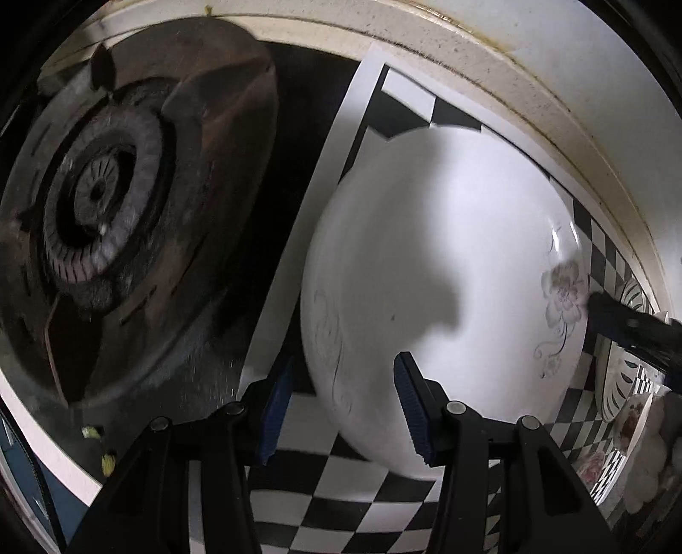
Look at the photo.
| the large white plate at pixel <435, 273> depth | 14.4 cm |
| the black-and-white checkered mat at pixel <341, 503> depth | 13.5 cm |
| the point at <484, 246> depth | 14.4 cm |
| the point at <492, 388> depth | 14.0 cm |
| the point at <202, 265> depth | 12.0 cm |
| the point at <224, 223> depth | 12.2 cm |
